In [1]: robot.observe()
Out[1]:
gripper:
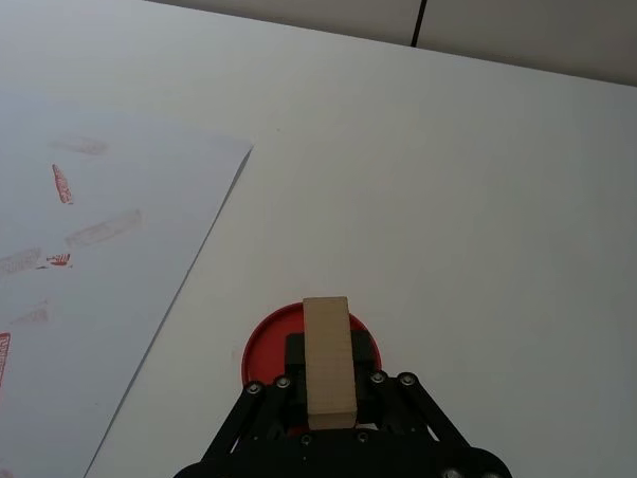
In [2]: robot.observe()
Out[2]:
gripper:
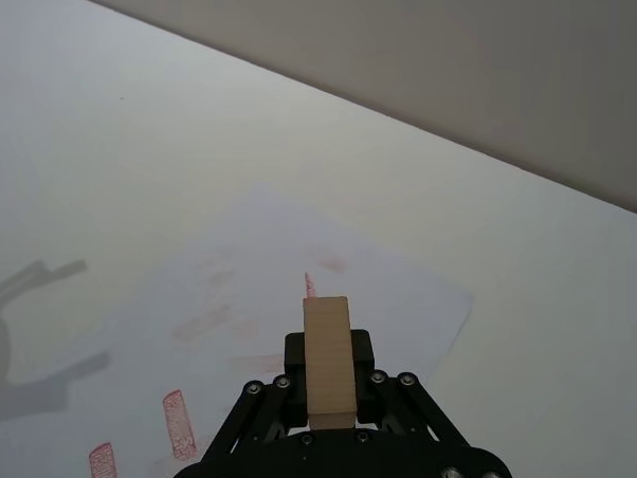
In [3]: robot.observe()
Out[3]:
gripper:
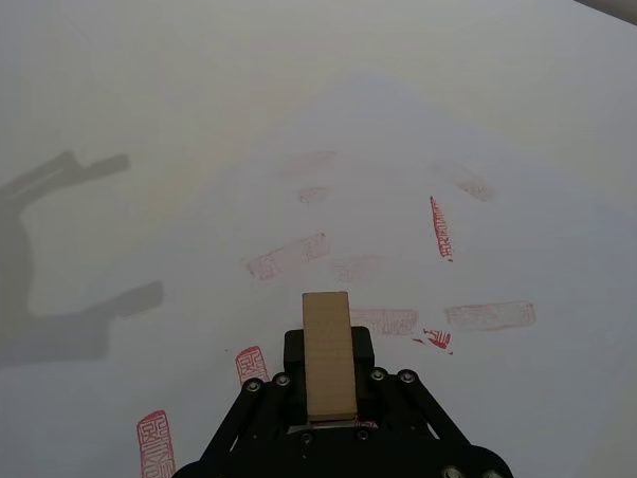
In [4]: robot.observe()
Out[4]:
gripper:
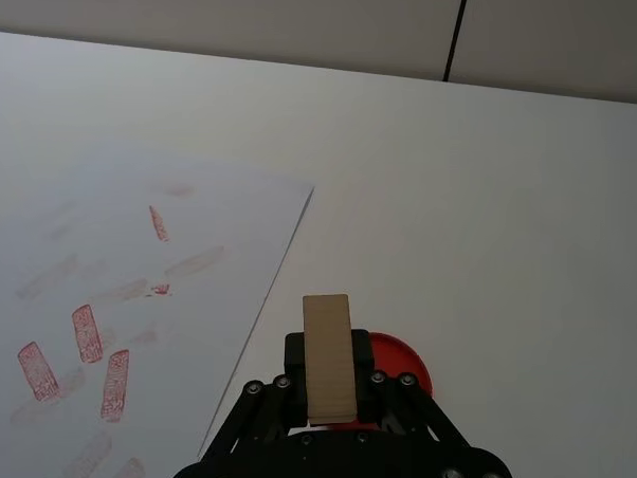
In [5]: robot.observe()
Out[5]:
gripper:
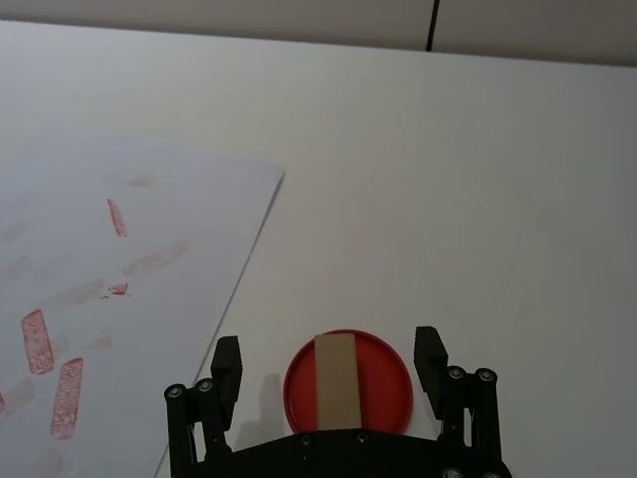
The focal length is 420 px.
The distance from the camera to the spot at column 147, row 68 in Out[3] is 0.25 metres.
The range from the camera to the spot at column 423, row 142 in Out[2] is 0.41 metres.
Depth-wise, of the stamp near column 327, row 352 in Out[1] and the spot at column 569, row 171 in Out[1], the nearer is the stamp near column 327, row 352 in Out[1].
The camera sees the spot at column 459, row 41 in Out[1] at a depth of 0.35 metres.
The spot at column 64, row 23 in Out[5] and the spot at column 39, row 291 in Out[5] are 0.32 metres apart.
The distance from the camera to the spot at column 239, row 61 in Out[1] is 0.34 metres.
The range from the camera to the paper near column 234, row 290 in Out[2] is 0.31 metres.
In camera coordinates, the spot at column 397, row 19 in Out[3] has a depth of 0.26 metres.
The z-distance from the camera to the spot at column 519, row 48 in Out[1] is 0.35 metres.
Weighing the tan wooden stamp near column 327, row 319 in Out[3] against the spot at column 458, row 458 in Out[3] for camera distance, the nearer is the spot at column 458, row 458 in Out[3].
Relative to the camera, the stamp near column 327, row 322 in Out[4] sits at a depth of 0.16 metres.
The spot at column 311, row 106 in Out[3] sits 0.23 metres from the camera.
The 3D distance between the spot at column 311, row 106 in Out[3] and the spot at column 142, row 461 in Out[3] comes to 0.19 metres.
